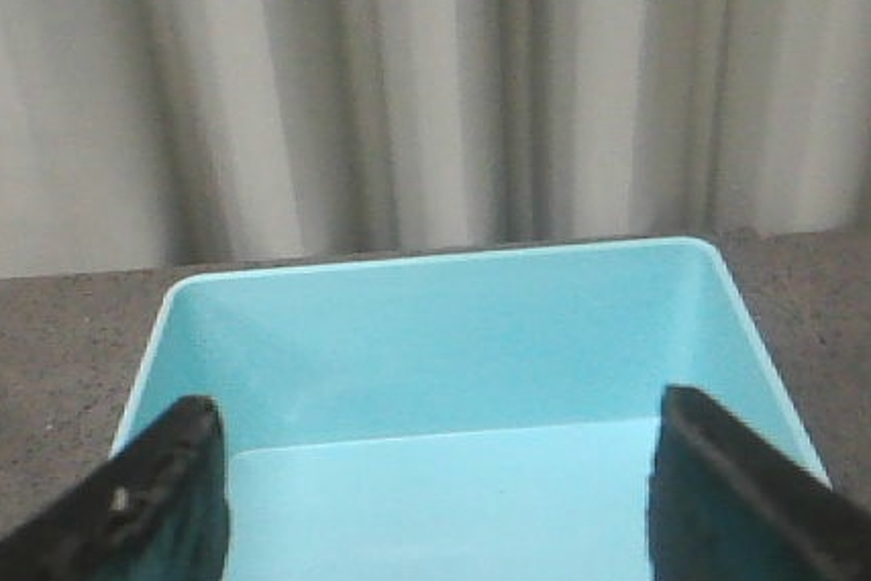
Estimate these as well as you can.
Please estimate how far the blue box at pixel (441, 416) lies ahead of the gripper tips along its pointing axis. About 31.8 centimetres
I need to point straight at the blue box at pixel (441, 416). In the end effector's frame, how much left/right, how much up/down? Right 0.7 centimetres, down 18.1 centimetres
